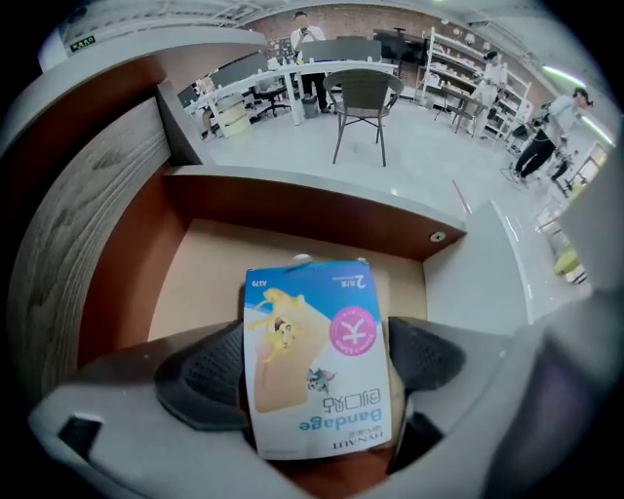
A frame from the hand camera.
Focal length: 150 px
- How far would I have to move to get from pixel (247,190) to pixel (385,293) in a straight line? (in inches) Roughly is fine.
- 5 inches.
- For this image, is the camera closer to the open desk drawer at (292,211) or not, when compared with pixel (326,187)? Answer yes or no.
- No.
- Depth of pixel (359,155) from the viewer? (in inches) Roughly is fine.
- 46 inches.
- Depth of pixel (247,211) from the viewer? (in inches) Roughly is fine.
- 5 inches.
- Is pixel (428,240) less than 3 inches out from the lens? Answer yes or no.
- No.
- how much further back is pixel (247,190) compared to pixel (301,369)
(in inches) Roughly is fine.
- 1 inch.
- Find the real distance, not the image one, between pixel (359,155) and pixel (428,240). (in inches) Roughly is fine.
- 55 inches.
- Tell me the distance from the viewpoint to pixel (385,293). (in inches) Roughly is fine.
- 5 inches.
